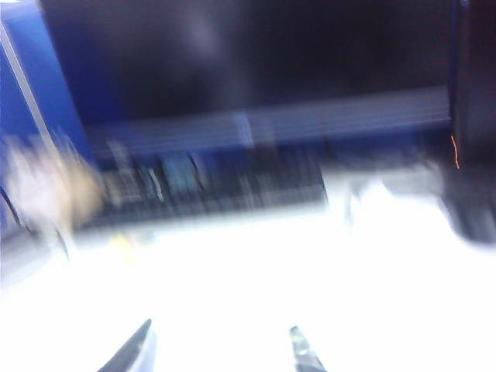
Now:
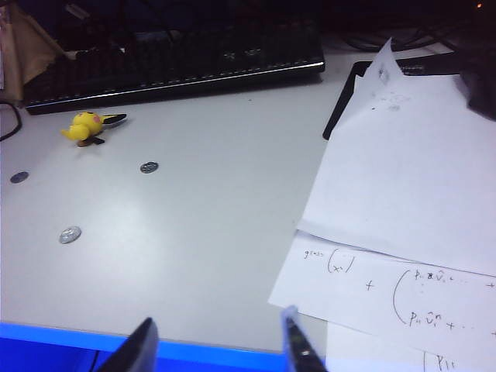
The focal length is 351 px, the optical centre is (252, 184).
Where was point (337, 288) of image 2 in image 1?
out of view
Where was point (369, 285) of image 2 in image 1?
out of view
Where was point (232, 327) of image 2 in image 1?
out of view
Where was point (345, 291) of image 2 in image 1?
out of view
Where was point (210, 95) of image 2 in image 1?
[230, 217]
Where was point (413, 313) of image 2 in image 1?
out of view
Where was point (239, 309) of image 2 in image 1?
out of view
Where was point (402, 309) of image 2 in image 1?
out of view
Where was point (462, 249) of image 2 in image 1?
out of view
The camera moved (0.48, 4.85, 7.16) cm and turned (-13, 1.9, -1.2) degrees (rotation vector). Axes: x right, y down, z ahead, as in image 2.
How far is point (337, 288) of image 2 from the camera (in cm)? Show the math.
Match in image 1: out of view, so can't triangulate
Depth by eye ≈ 23.4 cm
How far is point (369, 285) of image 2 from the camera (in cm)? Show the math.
Match in image 1: out of view, so can't triangulate
Depth by eye ≈ 23.3 cm
